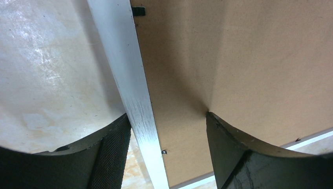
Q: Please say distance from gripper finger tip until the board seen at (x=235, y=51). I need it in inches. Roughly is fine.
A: The board seen at (x=235, y=51) sits 3 inches from the gripper's fingertips.
